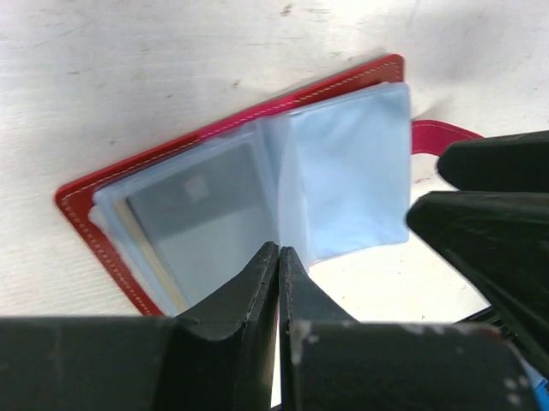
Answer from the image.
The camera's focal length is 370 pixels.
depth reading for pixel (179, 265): 7.0 inches
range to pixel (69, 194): 5.7 inches
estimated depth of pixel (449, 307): 14.1 inches
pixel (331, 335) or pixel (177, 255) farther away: pixel (177, 255)
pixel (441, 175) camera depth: 5.5 inches
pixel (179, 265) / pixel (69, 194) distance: 2.3 inches
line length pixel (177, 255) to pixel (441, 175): 4.7 inches
